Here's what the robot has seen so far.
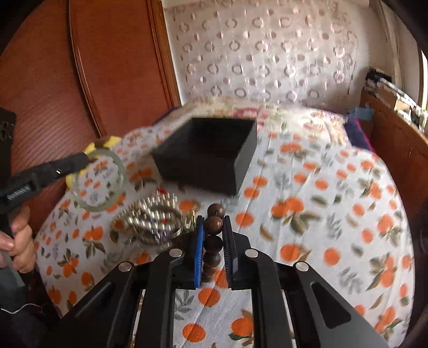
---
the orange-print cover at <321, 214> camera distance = 17.3 cm
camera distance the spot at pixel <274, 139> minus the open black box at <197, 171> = 9.5 cm
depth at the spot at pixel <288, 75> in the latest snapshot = 151.1 cm
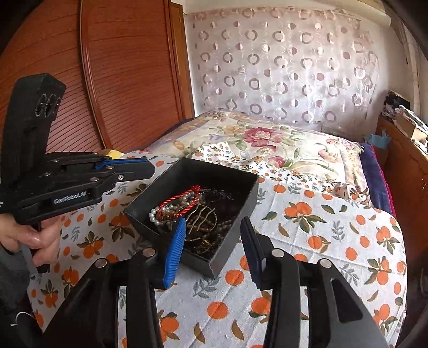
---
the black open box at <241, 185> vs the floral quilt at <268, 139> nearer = the black open box
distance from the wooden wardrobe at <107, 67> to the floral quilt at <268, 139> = 108.6 cm
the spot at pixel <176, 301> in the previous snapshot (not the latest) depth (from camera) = 12.8 cm
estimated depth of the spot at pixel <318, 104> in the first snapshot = 156.7 cm
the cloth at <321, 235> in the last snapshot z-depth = 18.0 cm
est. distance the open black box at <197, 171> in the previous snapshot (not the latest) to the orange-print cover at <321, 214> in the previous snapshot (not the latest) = 16.9 cm
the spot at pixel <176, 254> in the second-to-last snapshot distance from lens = 7.6 cm
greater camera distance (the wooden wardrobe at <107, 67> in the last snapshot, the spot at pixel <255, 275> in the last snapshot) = the wooden wardrobe at <107, 67> in the last snapshot
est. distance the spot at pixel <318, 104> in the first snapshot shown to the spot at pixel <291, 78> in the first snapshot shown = 46.8 cm
